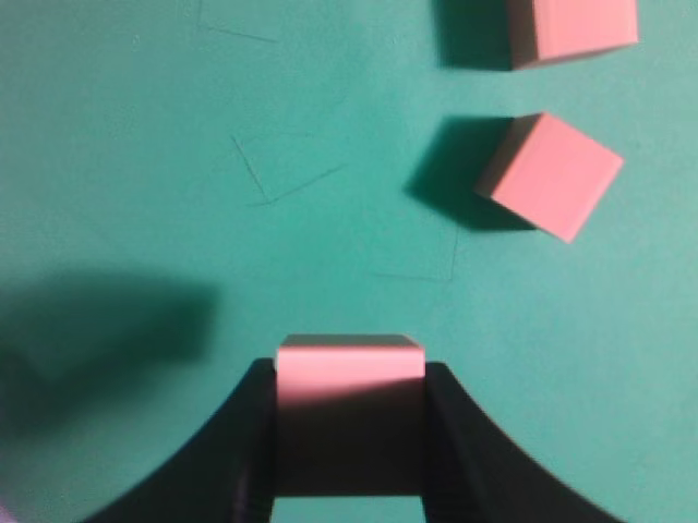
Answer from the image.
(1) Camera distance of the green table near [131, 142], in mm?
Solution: 198 mm from the camera.
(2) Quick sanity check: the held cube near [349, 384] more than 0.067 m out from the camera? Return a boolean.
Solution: True
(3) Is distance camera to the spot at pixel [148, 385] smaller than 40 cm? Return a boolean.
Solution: True
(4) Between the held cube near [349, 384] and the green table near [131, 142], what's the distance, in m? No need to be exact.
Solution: Somewhere around 0.14 m.
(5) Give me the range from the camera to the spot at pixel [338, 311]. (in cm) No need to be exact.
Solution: Its depth is about 21 cm.
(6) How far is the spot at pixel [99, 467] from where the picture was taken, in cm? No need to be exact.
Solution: Around 22 cm.
